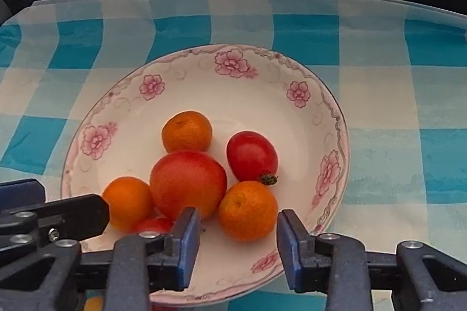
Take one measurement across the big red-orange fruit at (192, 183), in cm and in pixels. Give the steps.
Physical size ~ 4.4 cm
Edges: (150, 185), (226, 183)
Size in pixels = sqrt((226 - 150)**2 + (185 - 183)**2) = 76 px
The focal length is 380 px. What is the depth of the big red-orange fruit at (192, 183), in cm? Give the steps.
Distance from the camera = focal length * physical size / size in pixels = 380 * 4.4 / 76 = 22.0 cm
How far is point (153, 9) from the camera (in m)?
0.332
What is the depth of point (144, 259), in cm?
8.4
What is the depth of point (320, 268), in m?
0.094
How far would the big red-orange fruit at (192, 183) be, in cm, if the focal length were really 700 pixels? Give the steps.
Distance from the camera = focal length * physical size / size in pixels = 700 * 4.4 / 76 = 40.5 cm
